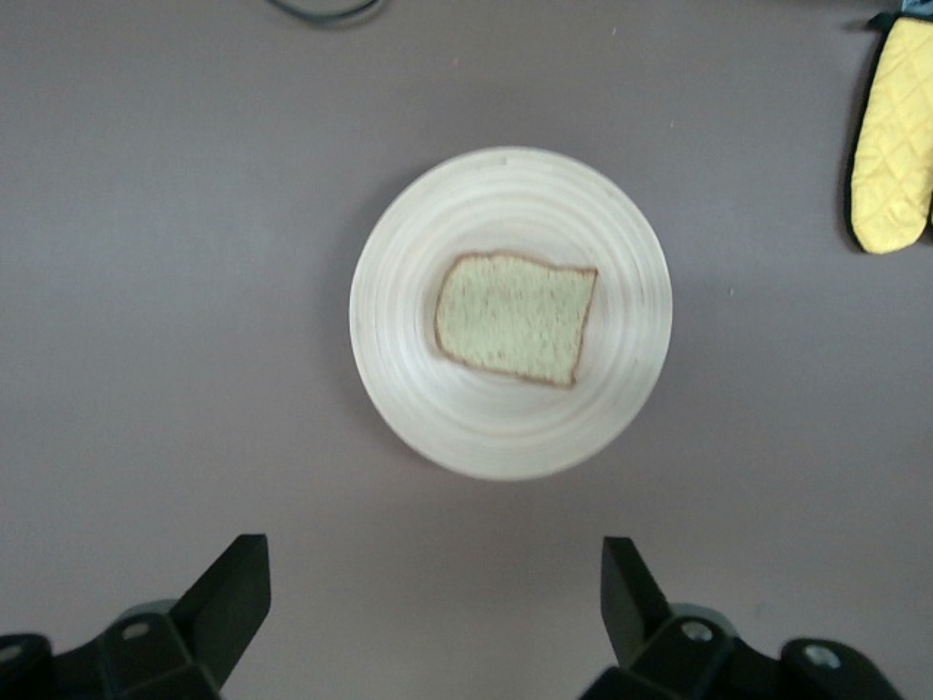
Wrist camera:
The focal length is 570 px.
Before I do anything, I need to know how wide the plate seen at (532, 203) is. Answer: 30.3 cm
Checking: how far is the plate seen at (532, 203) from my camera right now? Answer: 51.2 cm
